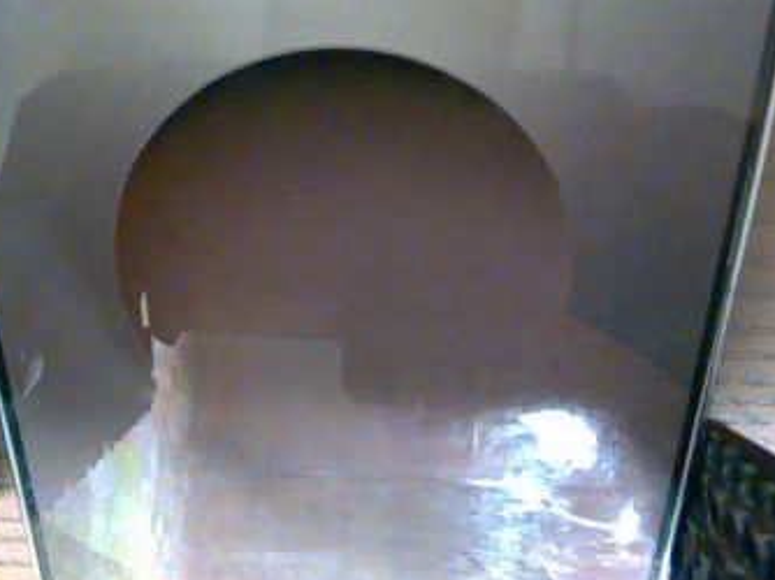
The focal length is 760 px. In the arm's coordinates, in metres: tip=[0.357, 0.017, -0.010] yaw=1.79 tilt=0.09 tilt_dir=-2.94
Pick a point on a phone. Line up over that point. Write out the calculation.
Phone: pixel (353, 17)
Going straight down, the gripper lands at: (334, 458)
Error right in the picture: about 0.002 m
Error up in the picture: about 0.056 m
Picture right, in the arm's axes = (cos(yaw), sin(yaw)) = (cos(1.79), sin(1.79)) = (-0.217, 0.976)
Picture up, in the arm's axes = (-sin(yaw), cos(yaw)) = (-0.976, -0.217)
Move = error right * picture right + error up * picture up = 0.002 * (-0.217, 0.976) + 0.056 * (-0.976, -0.217) = (-0.055, -0.010) m
Goal = tip + move = (0.357, 0.017) + (-0.055, -0.010) = (0.302, 0.007) m
Length of the move = sqrt((-0.055)^2 + (-0.010)^2) = 0.056 m
Already lined up (within 0.02 m)? 0.056 >= 0.02, so no
